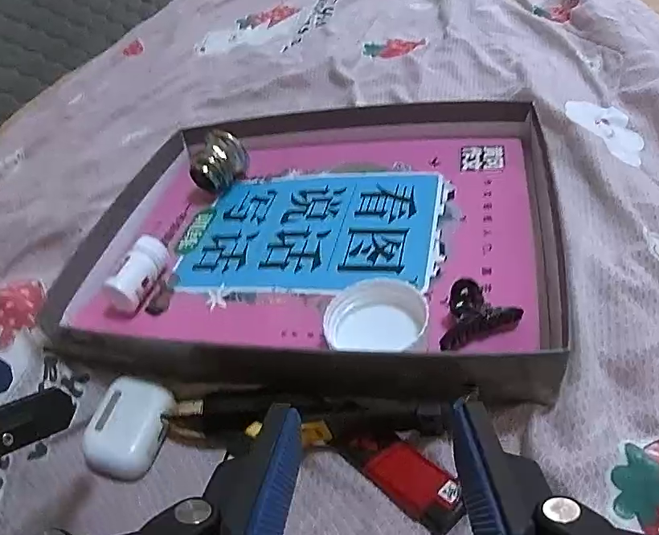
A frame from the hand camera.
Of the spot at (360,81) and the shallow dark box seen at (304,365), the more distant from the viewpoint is the spot at (360,81).
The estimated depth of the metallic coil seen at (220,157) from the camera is 14.2 inches.
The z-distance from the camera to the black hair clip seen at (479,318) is 8.6 inches.
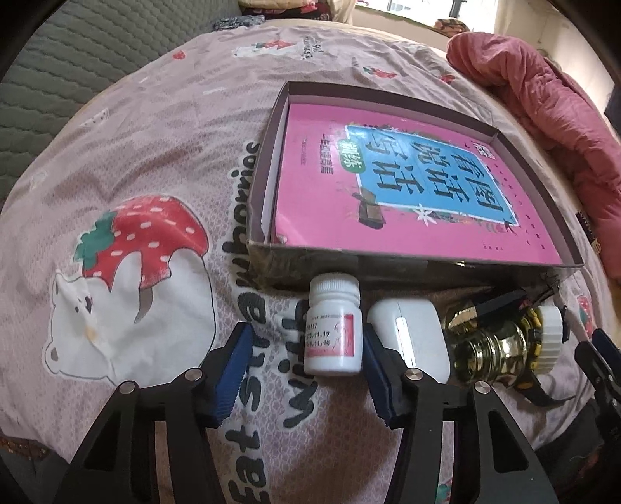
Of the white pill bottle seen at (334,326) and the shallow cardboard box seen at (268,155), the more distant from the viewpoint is the shallow cardboard box.
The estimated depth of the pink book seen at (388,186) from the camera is 6.6 inches.
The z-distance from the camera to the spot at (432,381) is 2.7 inches.
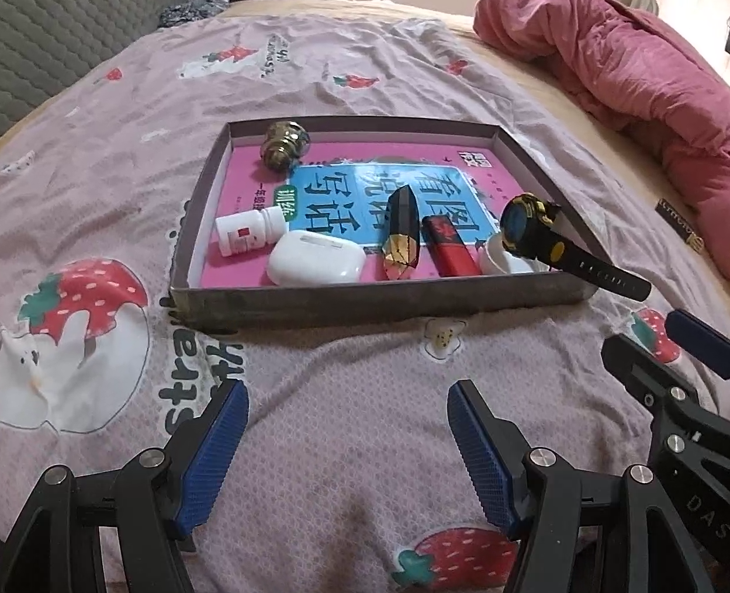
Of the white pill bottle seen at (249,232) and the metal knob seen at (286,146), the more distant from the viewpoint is the metal knob.
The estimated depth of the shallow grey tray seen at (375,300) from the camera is 8.1 inches.
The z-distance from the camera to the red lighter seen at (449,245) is 9.7 inches.
